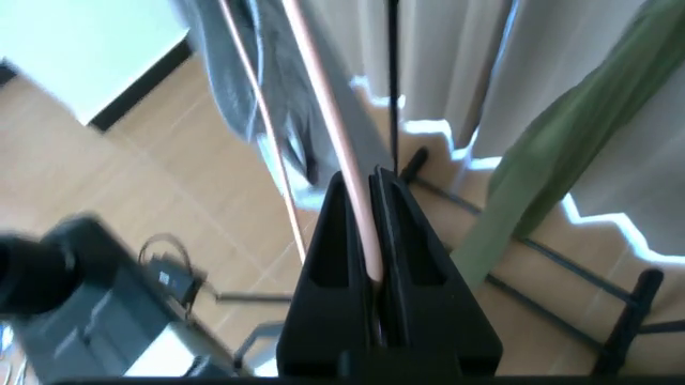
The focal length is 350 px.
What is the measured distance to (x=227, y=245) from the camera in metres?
1.244

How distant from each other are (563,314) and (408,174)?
0.581 meters

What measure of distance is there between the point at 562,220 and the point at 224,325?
1.105m

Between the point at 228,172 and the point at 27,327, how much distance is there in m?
0.984

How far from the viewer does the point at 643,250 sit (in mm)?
942

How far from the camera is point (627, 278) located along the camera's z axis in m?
0.935

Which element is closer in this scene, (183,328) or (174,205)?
(183,328)

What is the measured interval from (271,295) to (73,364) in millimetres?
801

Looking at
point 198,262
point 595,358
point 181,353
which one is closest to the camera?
point 181,353

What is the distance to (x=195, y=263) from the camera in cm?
124.6

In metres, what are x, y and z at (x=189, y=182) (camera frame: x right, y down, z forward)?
(-0.585, -0.033, 1.367)

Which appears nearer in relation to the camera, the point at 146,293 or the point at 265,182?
the point at 146,293

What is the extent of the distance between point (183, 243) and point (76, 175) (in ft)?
2.159

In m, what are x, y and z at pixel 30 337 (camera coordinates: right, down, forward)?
(-0.347, 0.166, 0.386)

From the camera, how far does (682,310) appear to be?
34.73 inches

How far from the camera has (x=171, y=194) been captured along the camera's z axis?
1.367 metres

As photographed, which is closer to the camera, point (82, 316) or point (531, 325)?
point (82, 316)

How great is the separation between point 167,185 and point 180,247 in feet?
0.895

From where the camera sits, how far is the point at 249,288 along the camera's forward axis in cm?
117.3

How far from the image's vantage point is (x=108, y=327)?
1.233 ft

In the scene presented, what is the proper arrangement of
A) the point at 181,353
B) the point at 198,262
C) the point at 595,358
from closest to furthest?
1. the point at 181,353
2. the point at 595,358
3. the point at 198,262

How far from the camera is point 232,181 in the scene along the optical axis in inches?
52.29

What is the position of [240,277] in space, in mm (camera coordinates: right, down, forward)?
(-338, 299, 1193)
